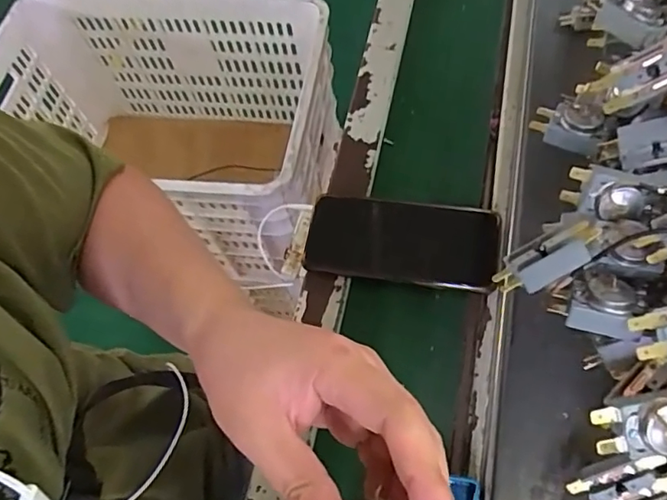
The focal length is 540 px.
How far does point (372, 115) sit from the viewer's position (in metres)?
0.535

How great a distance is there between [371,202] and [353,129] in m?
0.096

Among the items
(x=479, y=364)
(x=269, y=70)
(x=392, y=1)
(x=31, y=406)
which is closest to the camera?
(x=31, y=406)

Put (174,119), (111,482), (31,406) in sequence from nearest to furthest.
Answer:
(31,406) → (111,482) → (174,119)

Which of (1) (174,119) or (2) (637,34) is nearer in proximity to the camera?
(2) (637,34)

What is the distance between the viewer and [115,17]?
0.865m

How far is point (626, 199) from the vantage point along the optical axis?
0.307 meters

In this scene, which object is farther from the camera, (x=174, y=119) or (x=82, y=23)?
(x=174, y=119)

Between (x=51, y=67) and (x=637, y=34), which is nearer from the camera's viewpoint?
(x=637, y=34)

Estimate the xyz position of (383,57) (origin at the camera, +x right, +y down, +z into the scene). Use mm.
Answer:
(52, -200, 565)

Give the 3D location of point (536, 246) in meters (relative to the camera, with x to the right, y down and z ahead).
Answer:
(0.114, -0.002, 0.304)

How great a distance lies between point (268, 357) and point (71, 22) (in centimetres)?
86.6

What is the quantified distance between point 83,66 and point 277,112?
0.347m

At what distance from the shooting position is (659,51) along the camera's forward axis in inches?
12.05

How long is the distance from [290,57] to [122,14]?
26.8cm

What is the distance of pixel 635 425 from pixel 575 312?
6.2cm

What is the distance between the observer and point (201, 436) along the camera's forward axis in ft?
1.580

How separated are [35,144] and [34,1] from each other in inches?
25.93

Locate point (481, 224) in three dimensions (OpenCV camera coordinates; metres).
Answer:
(0.125, -0.021, 0.458)

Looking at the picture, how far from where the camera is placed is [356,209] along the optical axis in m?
0.475

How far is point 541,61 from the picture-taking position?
0.528 metres

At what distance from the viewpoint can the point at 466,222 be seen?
461mm

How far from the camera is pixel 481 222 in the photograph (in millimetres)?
460
